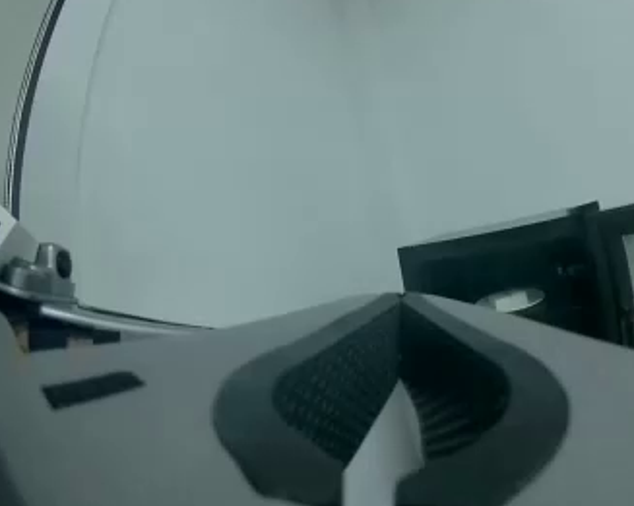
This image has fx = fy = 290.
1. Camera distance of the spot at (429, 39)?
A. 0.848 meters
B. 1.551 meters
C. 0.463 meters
A
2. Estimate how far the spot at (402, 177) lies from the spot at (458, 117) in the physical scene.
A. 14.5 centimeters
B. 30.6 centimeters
B
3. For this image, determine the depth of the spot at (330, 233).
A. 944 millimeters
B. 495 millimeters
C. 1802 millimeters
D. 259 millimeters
A
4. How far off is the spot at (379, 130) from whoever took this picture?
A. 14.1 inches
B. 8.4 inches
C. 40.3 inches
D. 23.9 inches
C
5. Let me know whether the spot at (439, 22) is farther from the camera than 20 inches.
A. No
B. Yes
B
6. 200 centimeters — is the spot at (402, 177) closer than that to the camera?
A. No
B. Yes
B
